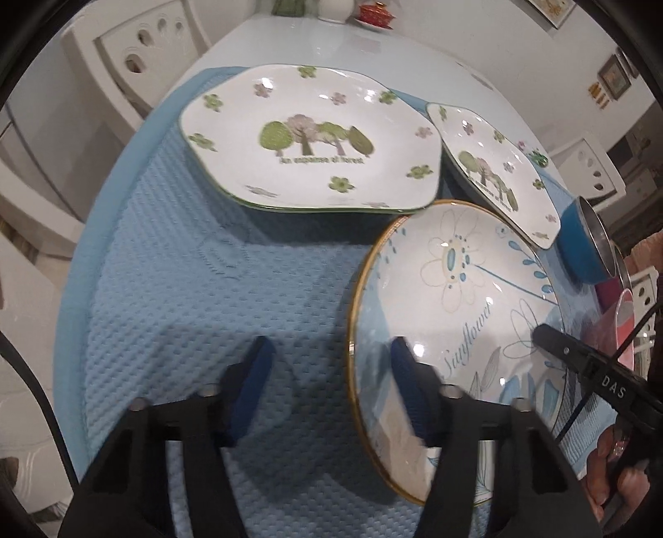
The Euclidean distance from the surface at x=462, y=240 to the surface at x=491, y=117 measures 419 millimetres.
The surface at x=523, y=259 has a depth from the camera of 167 millimetres.
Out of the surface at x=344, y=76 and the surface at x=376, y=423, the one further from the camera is the surface at x=344, y=76.
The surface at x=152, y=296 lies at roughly 120 millimetres from the camera.
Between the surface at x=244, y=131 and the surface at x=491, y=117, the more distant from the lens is the surface at x=491, y=117.
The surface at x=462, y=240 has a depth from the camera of 166 millimetres.
